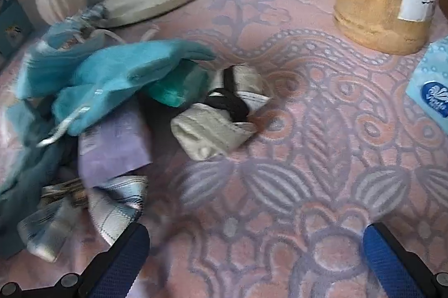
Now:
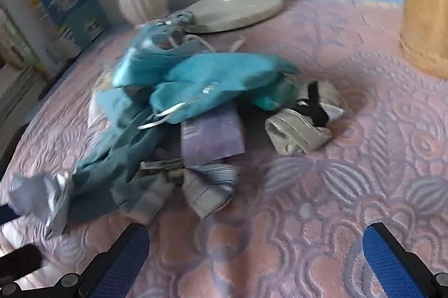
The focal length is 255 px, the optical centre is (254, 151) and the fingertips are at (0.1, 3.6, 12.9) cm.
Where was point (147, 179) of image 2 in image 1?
[53, 206]
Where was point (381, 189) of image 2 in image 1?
[324, 190]
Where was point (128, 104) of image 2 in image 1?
[32, 118]
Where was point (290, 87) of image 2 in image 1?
[203, 76]
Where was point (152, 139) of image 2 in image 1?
[54, 157]
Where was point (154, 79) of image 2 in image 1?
[57, 85]
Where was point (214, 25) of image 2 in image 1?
[127, 16]
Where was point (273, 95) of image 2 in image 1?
[178, 88]
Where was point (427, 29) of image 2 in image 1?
out of view
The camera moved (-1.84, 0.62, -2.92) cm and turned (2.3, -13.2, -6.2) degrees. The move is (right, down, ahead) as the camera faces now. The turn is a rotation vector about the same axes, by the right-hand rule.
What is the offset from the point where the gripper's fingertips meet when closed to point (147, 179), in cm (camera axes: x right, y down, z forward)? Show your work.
In image 1: (53, 206)
Lens distortion: too large to triangulate
Depth by eye ≈ 15.7 cm
Right of the camera ≈ -7.0 cm
Down from the camera ≈ 1.9 cm
Offset = (right, down, depth) − fingertips = (-7.0, 1.9, 15.7) − (0.1, 3.6, 12.9) = (-7.1, -1.7, 2.8) cm
Would the fingertips close on that exact spot? no
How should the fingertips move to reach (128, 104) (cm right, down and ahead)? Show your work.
In image 1: (32, 118)
Lens distortion: too large to triangulate
Depth by eye ≈ 19.4 cm
Right of the camera ≈ -10.6 cm
Down from the camera ≈ -4.0 cm
Offset = (right, down, depth) − fingertips = (-10.6, -4.0, 19.4) − (0.1, 3.6, 12.9) = (-10.7, -7.6, 6.5) cm
Would the fingertips close on that exact spot? no
